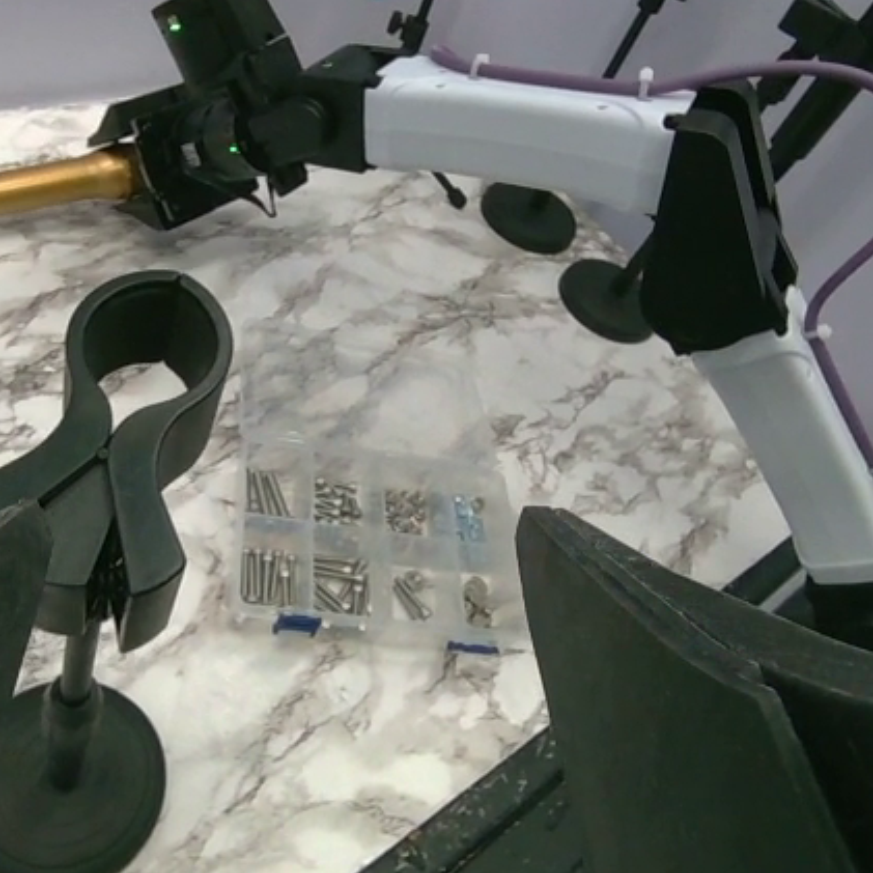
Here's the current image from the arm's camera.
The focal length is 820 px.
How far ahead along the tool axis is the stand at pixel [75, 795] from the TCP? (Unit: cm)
4.4
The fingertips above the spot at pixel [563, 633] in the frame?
yes
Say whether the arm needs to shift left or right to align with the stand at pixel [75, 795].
left
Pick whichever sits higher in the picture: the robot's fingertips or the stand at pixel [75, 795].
the robot's fingertips
